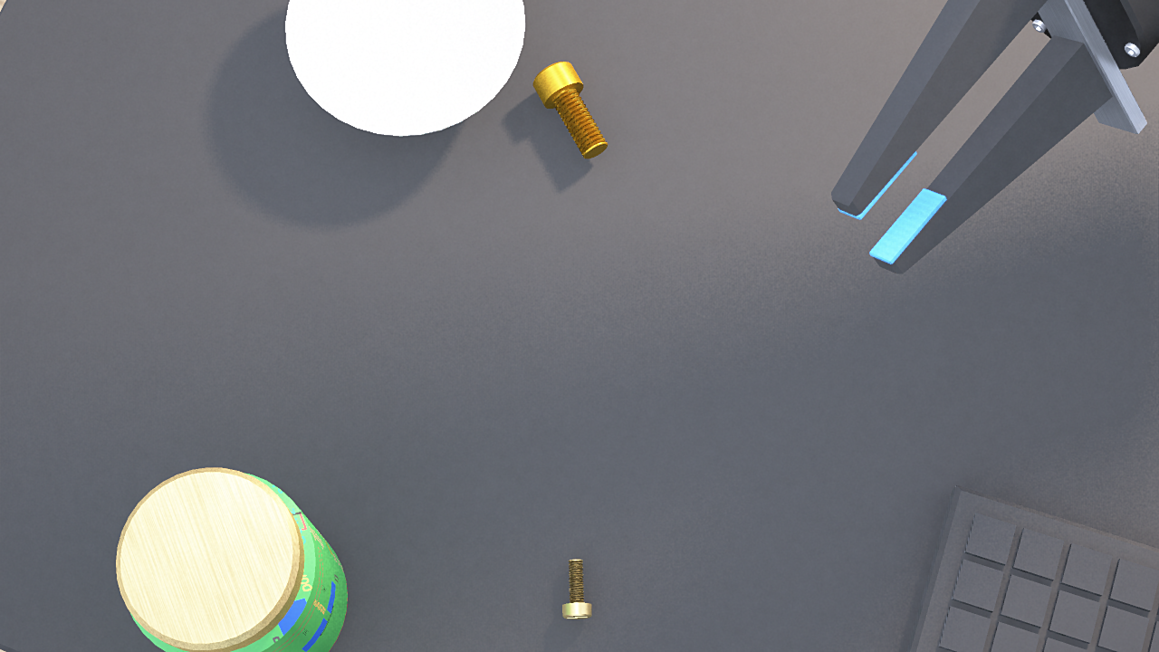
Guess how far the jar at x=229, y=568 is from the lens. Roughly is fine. approx. 25in
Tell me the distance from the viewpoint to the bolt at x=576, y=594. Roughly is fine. approx. 29in
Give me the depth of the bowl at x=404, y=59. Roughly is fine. approx. 31in
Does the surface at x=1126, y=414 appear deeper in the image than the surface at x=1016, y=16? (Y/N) Y
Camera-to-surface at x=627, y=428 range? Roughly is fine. approx. 30in
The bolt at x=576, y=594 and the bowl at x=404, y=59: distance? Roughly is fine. approx. 9in
